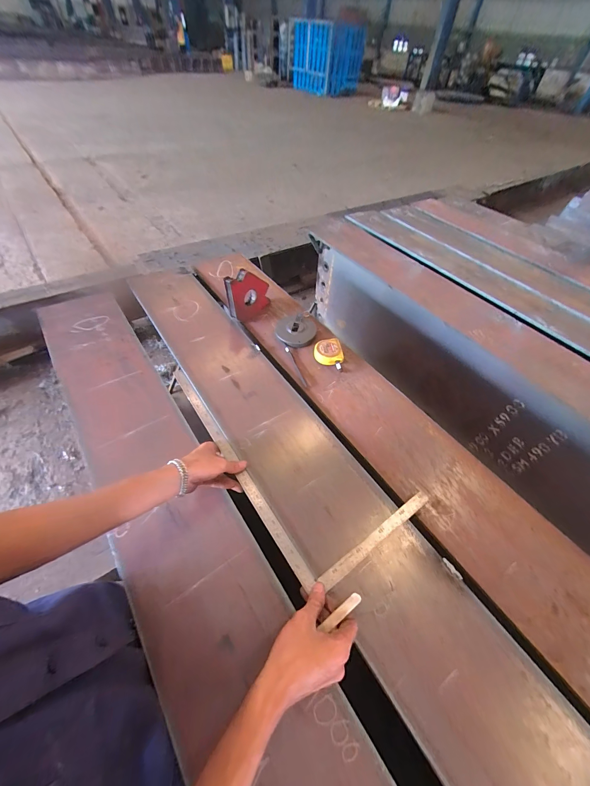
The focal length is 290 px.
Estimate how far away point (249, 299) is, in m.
0.774
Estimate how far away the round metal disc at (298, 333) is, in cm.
77.8
